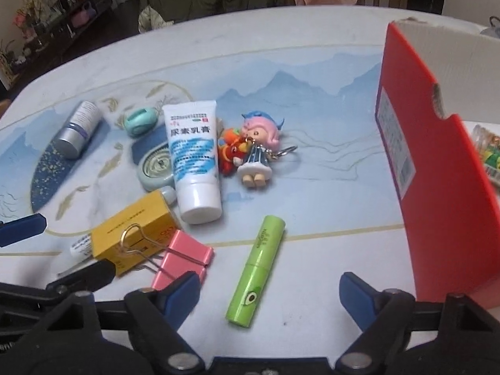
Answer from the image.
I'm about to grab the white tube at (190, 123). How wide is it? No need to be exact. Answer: About 37mm
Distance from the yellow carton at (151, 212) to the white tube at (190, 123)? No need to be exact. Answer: About 89mm
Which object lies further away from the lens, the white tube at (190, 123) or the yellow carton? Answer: The white tube
